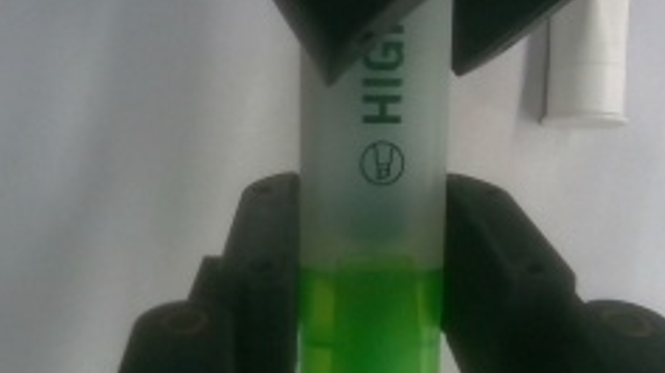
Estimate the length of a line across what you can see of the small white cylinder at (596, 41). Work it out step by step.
True size ~ 2.5 cm
Edges: (549, 39), (627, 43)
Apparent size = sqrt((627 - 549)**2 + (43 - 39)**2) = 78 px
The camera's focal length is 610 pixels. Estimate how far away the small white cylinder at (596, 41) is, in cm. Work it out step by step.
Distance = focal length * true size / apparent size = 610 * 2.5 / 78 = 19.6 cm
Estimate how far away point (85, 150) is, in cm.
14.7
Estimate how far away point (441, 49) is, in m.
0.08
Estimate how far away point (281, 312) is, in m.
0.07
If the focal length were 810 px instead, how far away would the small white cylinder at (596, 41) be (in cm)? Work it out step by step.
Distance = focal length * true size / apparent size = 810 * 2.5 / 78 = 26.0 cm
